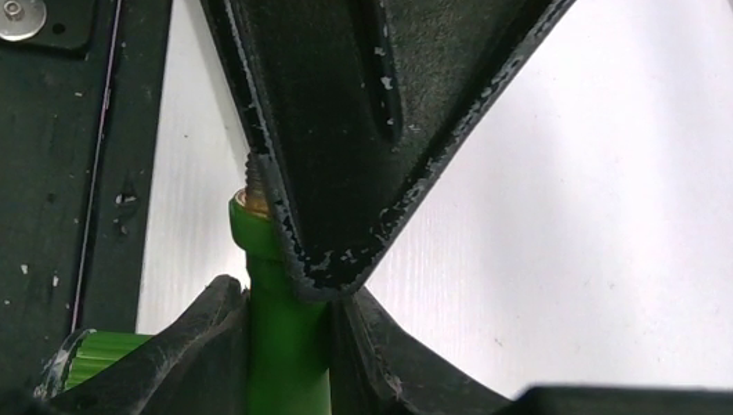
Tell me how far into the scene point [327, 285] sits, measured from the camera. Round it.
~11 cm.
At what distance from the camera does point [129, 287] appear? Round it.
~28 cm.
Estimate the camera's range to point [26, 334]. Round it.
~26 cm.
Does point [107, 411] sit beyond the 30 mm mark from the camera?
Yes.
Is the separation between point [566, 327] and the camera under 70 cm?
Yes.
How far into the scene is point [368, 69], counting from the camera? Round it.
~10 cm.
